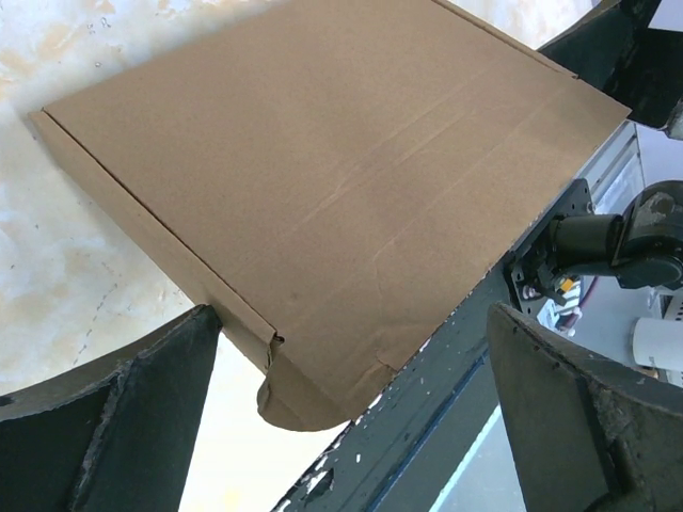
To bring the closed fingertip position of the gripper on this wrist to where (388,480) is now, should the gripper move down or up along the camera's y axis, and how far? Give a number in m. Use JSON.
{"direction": "down", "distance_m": 0.144}

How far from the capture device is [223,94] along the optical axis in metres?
0.179

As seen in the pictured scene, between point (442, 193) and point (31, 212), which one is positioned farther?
point (31, 212)

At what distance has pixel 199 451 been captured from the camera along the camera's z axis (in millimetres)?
241

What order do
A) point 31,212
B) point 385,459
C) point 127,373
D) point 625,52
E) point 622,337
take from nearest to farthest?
1. point 127,373
2. point 31,212
3. point 625,52
4. point 385,459
5. point 622,337

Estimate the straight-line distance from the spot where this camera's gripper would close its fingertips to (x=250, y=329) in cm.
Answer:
3.4

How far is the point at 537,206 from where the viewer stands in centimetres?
17.0

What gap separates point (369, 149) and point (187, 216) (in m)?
0.070

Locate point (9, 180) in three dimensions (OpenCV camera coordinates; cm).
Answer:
(-13.2, -3.0, 18.4)

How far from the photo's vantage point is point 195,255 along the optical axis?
14.2 centimetres

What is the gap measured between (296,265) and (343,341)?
1.11 inches

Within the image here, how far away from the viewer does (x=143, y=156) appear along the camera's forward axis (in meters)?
0.160

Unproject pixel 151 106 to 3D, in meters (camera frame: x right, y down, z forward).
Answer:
(-0.071, -0.056, 0.173)

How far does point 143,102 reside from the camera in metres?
0.174

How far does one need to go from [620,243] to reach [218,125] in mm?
388

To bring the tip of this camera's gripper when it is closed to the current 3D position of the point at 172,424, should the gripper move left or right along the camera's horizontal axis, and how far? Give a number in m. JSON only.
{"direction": "left", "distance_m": 0.044}

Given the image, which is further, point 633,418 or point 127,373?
point 127,373

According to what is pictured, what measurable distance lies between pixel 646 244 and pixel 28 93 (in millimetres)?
435

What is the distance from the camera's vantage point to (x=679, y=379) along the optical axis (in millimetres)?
800

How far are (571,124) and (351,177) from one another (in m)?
0.107

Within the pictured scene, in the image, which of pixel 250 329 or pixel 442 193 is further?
pixel 442 193

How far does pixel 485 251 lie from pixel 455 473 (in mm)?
297

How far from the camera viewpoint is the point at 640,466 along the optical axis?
0.068 metres

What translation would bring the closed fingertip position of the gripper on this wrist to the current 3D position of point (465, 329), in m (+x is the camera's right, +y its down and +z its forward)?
(0.103, 0.043, 0.243)

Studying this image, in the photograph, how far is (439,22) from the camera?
224 mm

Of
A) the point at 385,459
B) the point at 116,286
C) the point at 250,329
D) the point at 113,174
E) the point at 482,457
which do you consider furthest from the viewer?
the point at 482,457

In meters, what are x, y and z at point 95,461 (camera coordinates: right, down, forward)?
(-0.042, 0.035, 0.080)
